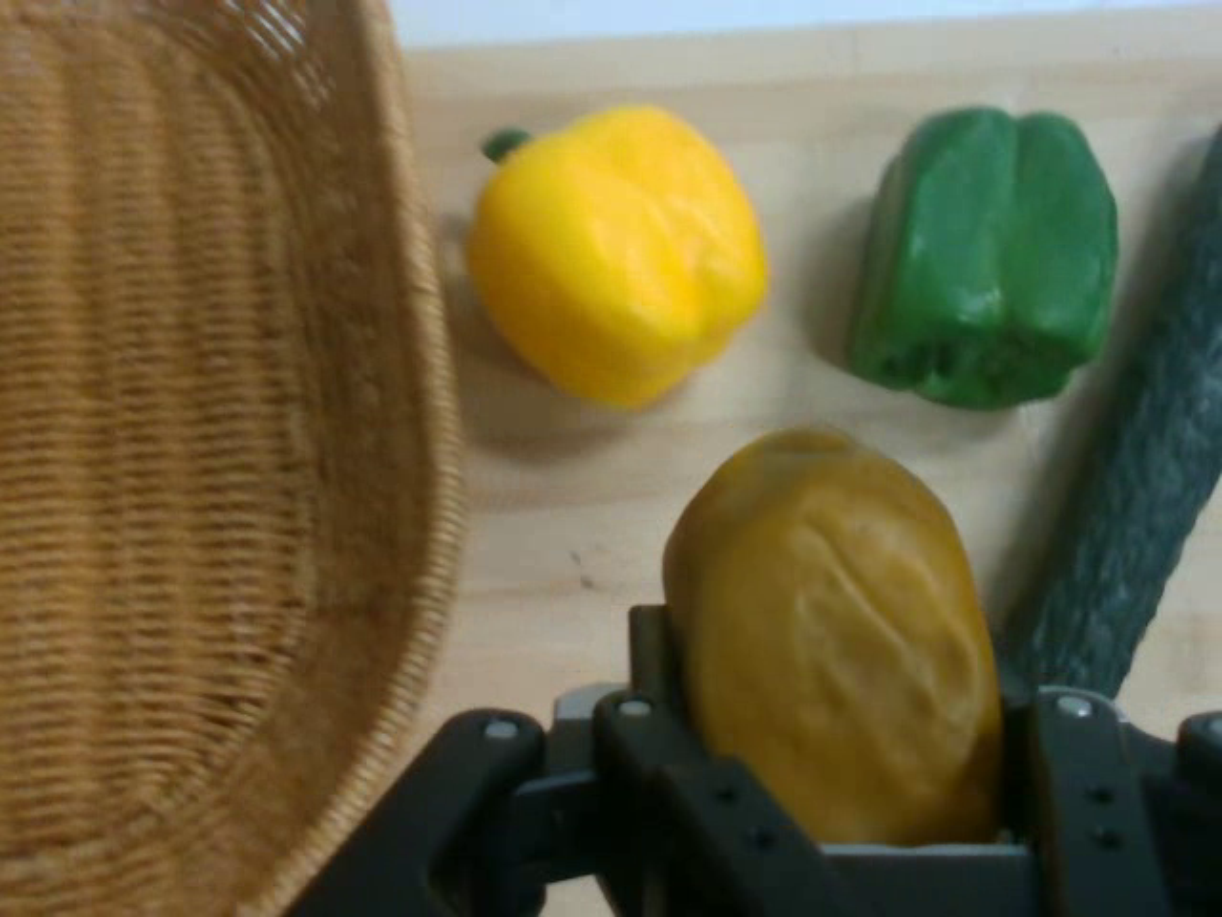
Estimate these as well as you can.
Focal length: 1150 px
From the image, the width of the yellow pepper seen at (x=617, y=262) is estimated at 3 inches.
